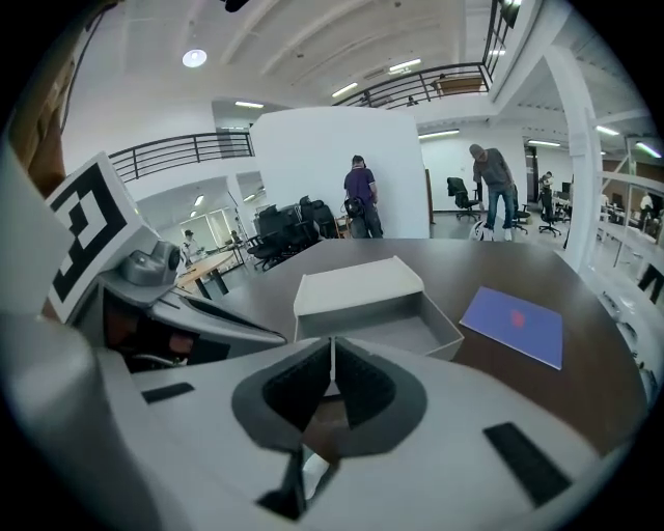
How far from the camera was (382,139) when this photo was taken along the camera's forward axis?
6.614ft

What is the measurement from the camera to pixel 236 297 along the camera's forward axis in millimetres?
543

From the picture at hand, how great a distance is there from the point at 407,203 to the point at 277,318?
102.21 inches

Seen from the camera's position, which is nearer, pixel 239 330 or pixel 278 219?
pixel 239 330

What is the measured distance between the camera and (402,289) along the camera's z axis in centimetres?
26.2

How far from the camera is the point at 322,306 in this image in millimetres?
274

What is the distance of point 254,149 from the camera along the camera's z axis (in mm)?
3518

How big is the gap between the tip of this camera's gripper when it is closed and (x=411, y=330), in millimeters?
218

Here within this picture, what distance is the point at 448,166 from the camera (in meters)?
3.429

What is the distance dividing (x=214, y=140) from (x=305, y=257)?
477.1cm

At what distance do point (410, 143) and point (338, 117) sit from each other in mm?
1329

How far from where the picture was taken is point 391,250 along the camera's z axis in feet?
2.058

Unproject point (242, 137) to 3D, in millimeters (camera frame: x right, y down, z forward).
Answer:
(-2713, -3739, 3526)

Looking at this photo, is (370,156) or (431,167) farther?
(431,167)

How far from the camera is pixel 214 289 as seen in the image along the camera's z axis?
2.845m

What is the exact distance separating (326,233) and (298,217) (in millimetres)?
863

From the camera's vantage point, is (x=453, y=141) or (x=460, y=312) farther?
(x=453, y=141)

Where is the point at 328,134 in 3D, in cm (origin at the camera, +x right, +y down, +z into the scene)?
(-8.5, -235.0, 239.0)

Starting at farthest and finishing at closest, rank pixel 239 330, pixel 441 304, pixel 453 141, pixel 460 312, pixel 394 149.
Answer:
pixel 453 141 > pixel 394 149 > pixel 441 304 > pixel 460 312 > pixel 239 330

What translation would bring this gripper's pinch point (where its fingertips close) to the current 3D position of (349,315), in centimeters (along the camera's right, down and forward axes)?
(3.8, 5.2, 18.8)

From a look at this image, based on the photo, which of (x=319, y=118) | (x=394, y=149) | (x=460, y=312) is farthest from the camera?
(x=319, y=118)

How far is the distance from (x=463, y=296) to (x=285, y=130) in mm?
4117

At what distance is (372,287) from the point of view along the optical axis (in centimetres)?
29.1

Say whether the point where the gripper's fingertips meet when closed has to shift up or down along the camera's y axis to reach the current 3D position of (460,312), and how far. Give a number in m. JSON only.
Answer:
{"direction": "down", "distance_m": 0.050}

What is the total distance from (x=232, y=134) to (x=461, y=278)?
5.568m

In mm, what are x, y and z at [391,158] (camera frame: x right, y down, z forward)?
(918, -1633, 2095)

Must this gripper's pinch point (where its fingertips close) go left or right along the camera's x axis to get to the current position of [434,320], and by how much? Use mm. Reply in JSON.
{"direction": "right", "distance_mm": 176}
